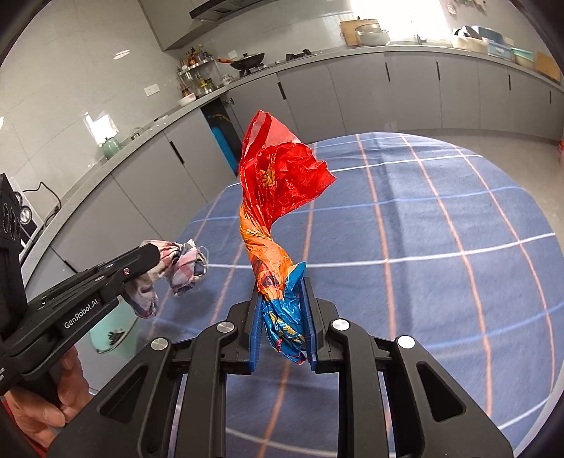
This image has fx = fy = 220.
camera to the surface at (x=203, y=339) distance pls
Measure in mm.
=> ~66 mm
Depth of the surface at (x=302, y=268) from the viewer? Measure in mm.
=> ~120 mm
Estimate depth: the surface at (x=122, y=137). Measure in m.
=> ~1.16 m
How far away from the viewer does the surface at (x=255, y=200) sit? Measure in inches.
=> ~6 in
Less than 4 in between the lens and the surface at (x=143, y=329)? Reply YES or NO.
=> NO
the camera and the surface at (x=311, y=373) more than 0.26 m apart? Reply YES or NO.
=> NO
